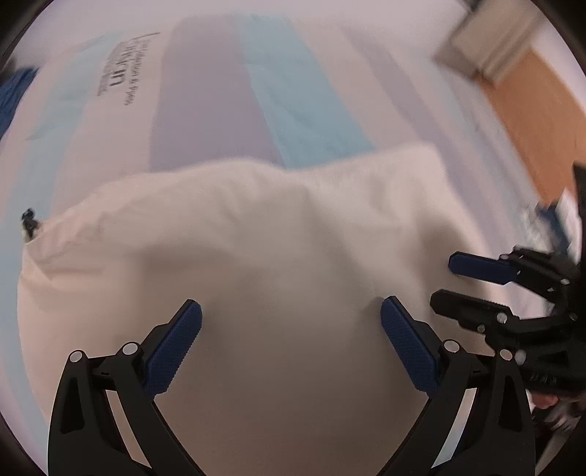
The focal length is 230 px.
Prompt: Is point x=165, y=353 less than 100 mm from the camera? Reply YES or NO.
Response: YES

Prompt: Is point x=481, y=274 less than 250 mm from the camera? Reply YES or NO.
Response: YES

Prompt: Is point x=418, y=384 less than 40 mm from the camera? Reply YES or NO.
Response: NO

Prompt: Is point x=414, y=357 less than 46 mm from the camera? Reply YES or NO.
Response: NO

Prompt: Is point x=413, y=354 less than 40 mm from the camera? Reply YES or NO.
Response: NO

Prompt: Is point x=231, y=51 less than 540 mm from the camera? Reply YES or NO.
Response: YES

